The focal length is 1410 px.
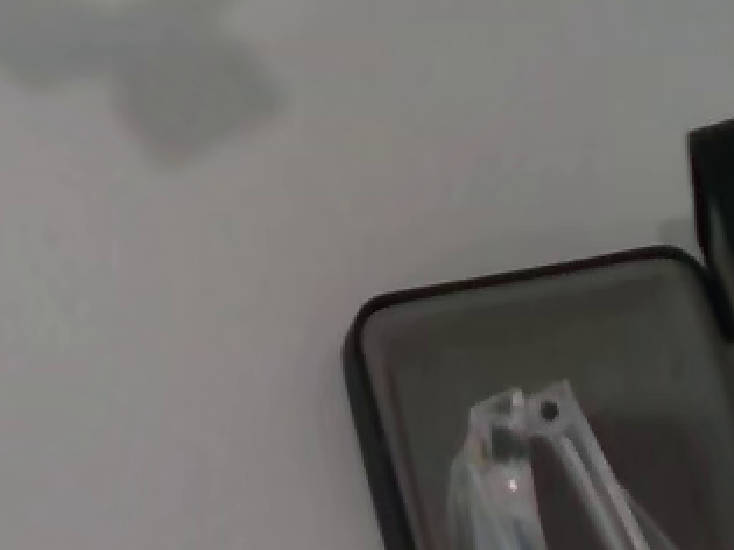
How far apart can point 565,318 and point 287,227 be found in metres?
0.054

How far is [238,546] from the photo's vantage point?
24.7 cm

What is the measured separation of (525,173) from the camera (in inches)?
10.97

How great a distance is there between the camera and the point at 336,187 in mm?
270

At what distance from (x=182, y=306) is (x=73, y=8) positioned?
6.9 centimetres

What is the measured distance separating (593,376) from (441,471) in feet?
0.103

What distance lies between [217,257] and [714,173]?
0.327 feet

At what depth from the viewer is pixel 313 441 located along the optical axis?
0.253 m

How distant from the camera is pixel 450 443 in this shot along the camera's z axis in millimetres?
247

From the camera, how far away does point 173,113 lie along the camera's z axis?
0.271 m

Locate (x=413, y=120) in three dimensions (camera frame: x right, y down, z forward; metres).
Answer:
(0.009, -0.031, 0.279)

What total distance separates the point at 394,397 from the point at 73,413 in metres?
0.057

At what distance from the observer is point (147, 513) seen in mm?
246

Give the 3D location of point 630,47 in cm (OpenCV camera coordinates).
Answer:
(5.3, -4.6, 29.0)

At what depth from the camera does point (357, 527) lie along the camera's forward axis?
0.250 metres

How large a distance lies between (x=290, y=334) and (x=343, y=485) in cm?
2.9

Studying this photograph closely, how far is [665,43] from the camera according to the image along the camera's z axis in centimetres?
29.1

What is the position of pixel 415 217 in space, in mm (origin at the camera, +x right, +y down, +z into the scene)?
(9, -11, 271)
